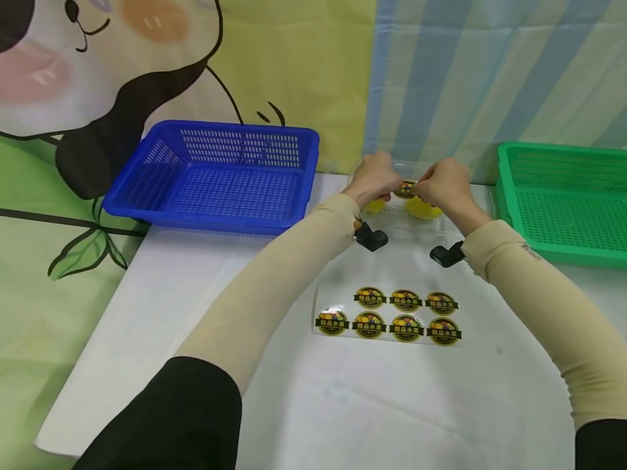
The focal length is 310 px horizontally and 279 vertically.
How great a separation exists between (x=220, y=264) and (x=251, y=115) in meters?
0.332

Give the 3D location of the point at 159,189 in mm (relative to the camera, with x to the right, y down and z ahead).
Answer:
(-315, -105, 653)

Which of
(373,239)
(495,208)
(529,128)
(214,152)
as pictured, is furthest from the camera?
(214,152)

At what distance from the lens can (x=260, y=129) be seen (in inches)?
25.18

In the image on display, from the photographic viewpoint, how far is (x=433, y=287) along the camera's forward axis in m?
0.523

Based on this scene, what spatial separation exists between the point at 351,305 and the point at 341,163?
13.51 inches

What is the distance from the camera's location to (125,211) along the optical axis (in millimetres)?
573

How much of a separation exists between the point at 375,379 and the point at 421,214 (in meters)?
0.340

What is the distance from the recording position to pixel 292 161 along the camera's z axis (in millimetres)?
685

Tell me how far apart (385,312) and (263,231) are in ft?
0.941

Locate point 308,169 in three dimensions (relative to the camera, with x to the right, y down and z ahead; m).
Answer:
(-0.008, -0.136, 0.572)

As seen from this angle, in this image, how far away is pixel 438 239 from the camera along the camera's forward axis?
0.585 m

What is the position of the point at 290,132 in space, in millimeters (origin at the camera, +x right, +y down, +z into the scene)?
(-46, -236, 635)

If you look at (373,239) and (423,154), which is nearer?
(373,239)

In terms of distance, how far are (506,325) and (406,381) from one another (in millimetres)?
197

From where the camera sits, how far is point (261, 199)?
0.654 m

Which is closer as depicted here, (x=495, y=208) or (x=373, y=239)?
(x=373, y=239)

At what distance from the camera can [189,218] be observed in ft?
2.069

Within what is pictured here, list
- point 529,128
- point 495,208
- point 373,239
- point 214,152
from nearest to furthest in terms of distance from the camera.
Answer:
point 373,239
point 529,128
point 495,208
point 214,152

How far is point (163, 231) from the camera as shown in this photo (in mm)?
621

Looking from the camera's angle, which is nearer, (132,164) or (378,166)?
(378,166)

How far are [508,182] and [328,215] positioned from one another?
36.3 centimetres

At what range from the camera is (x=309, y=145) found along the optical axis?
60.5 cm
